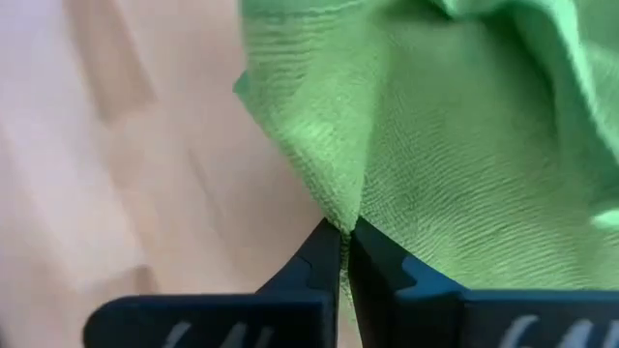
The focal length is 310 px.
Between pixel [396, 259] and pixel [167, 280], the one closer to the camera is pixel [396, 259].
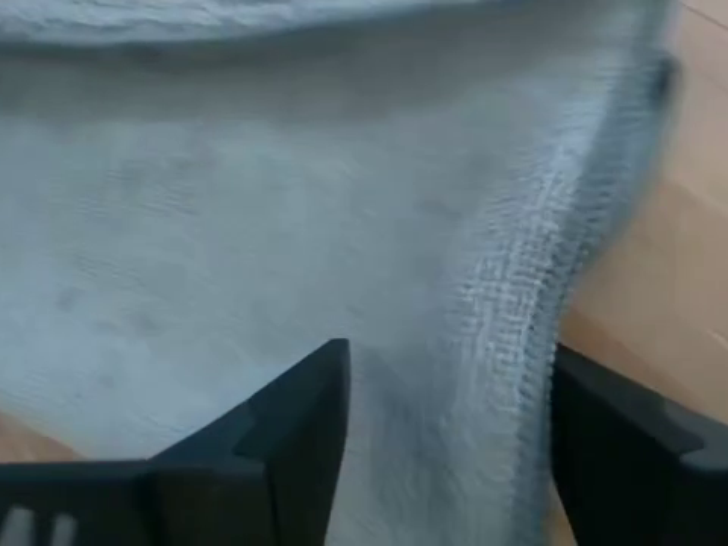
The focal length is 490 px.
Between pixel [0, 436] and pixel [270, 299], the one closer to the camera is pixel [270, 299].
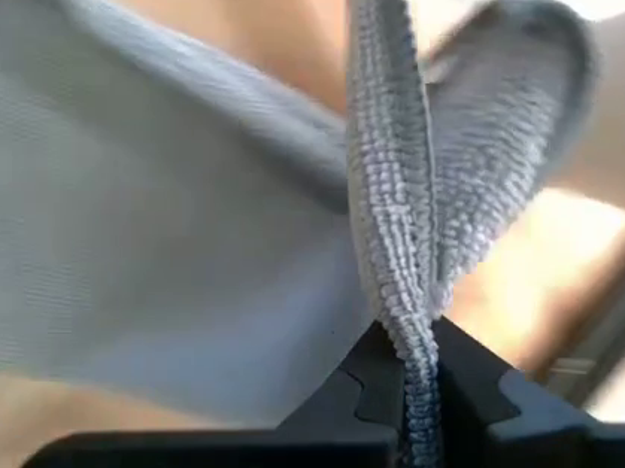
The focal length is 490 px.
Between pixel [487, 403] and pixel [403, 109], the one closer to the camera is pixel [487, 403].
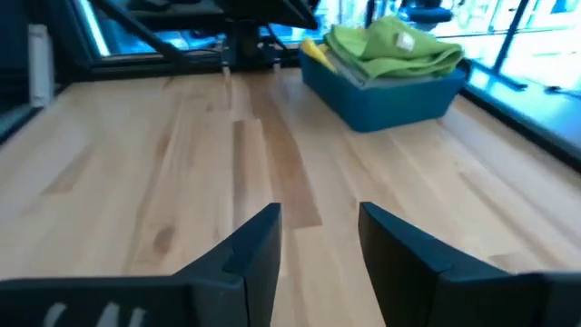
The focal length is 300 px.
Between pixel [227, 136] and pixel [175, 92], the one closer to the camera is pixel [227, 136].
